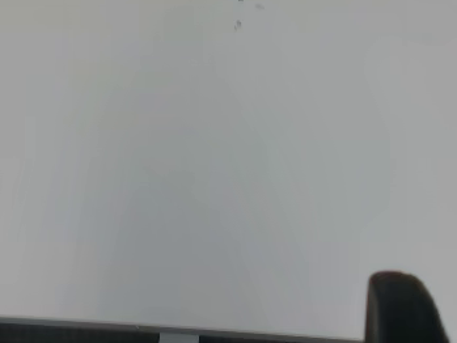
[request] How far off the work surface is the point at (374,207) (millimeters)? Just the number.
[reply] 0
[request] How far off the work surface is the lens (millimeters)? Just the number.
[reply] 472
